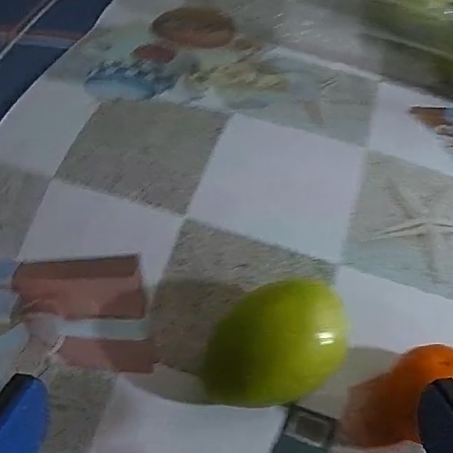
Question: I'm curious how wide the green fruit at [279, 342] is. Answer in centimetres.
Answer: My estimate is 4.8 cm.

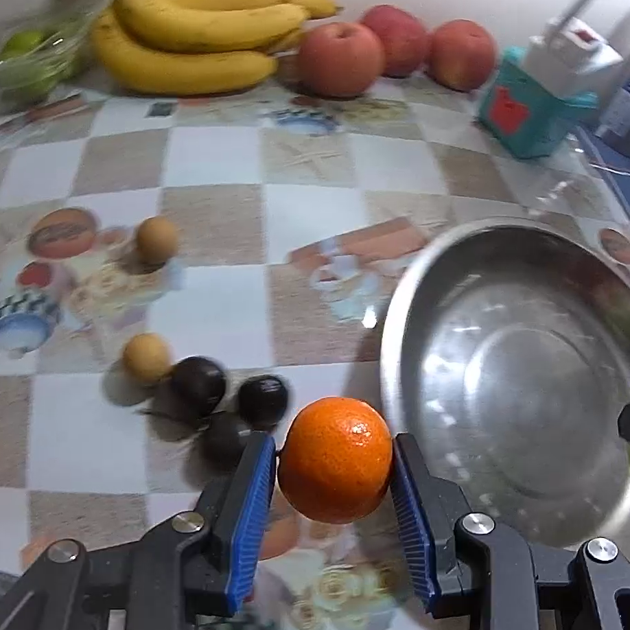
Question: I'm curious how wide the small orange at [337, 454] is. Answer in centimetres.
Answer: My estimate is 3.0 cm.

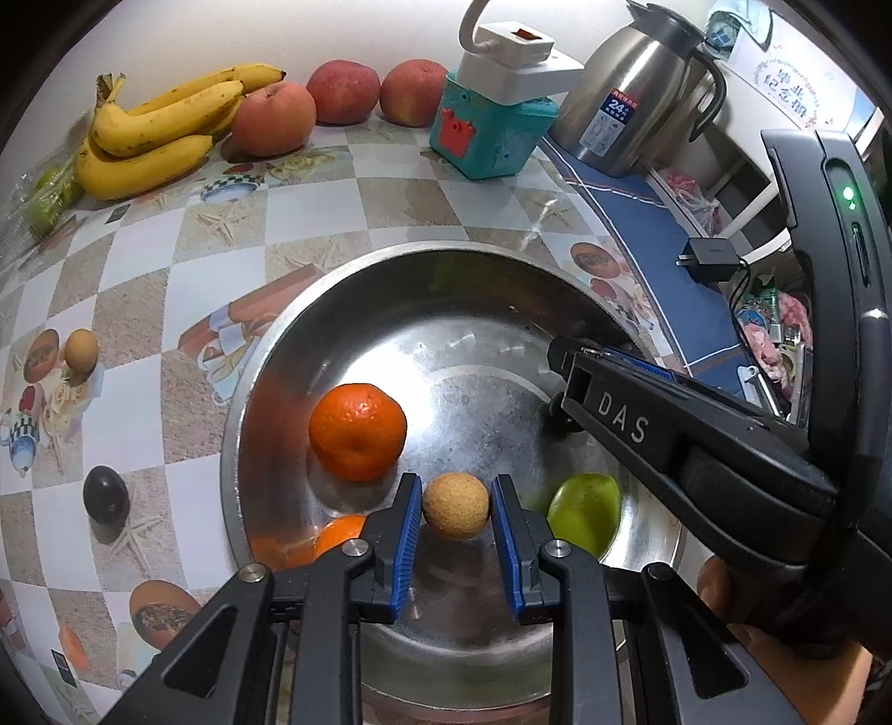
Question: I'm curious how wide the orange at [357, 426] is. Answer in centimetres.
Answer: My estimate is 3.8 cm.

